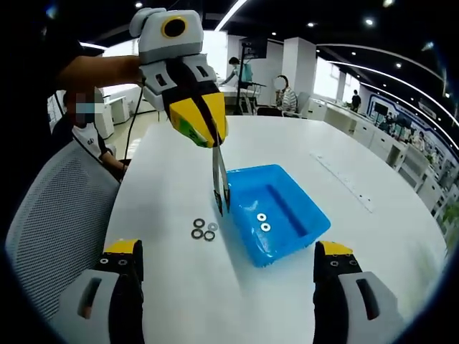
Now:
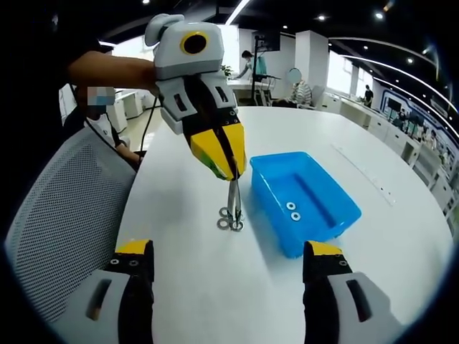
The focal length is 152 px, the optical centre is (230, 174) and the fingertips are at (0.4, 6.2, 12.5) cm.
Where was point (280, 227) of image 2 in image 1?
[249, 238]
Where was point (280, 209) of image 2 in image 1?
[250, 221]
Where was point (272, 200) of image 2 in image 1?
[242, 212]
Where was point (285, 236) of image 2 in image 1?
[254, 247]
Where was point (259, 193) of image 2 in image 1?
[231, 206]
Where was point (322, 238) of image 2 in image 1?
[293, 247]
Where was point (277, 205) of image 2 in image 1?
[248, 217]
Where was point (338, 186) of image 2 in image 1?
[308, 198]
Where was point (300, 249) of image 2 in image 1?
[264, 259]
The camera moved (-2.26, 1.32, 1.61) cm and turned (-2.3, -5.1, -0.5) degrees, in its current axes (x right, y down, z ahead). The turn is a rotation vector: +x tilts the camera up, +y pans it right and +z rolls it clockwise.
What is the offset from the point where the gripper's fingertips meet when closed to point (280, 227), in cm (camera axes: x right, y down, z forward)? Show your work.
Same point in image 1: (249, 238)
Lens distortion: too large to triangulate
Depth by eye: about 17.4 cm
Right of the camera: about 6.2 cm
Down from the camera: about 6.6 cm
Offset = (right, down, depth) - fingertips = (6.2, 6.6, 17.4) - (0.4, 6.2, 12.5) = (5.8, 0.4, 4.9) cm
Would closing now pinch that exact spot? no
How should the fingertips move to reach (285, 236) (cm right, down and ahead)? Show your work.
Same point in image 1: (254, 247)
Lens distortion: too large to triangulate
Depth by eye: about 16.2 cm
Right of the camera: about 6.6 cm
Down from the camera: about 7.3 cm
Offset = (right, down, depth) - fingertips = (6.6, 7.3, 16.2) - (0.4, 6.2, 12.5) = (6.2, 1.1, 3.7) cm
Would closing now pinch that exact spot? no
